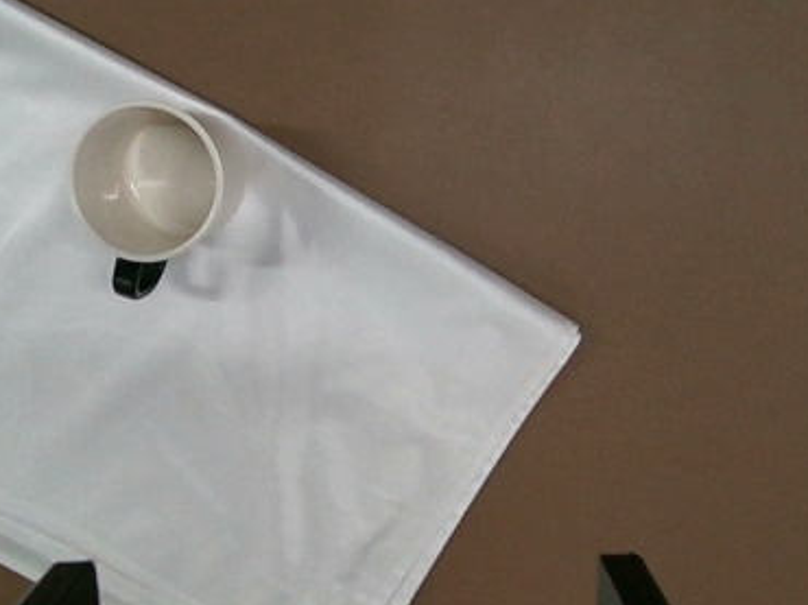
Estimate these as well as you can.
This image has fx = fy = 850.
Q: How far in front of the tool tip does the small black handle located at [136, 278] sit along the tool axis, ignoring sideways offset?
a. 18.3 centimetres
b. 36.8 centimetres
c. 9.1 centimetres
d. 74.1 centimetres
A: b. 36.8 centimetres
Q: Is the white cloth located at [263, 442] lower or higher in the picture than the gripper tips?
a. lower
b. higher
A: b. higher
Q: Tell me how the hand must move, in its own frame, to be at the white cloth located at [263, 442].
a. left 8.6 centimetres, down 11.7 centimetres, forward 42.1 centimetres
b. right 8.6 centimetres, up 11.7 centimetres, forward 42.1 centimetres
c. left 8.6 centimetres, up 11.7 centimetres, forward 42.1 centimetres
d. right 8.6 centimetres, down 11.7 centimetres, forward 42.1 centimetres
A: a. left 8.6 centimetres, down 11.7 centimetres, forward 42.1 centimetres
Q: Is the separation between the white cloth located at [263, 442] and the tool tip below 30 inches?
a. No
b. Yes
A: b. Yes
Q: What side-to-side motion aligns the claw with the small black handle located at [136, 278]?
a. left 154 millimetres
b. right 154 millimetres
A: a. left 154 millimetres
